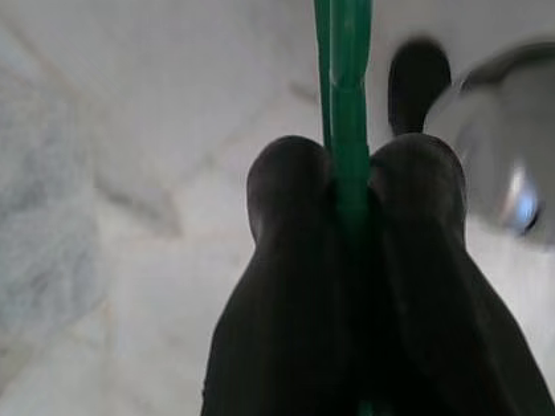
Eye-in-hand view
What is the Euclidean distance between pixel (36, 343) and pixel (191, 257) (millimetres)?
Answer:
About 240 millimeters
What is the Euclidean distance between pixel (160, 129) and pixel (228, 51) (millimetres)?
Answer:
About 119 millimeters
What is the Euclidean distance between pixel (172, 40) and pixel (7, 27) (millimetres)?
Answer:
About 181 millimeters
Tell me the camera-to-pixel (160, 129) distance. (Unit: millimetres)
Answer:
About 602 millimeters
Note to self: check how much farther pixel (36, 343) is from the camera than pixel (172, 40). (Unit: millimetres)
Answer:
About 138 millimeters
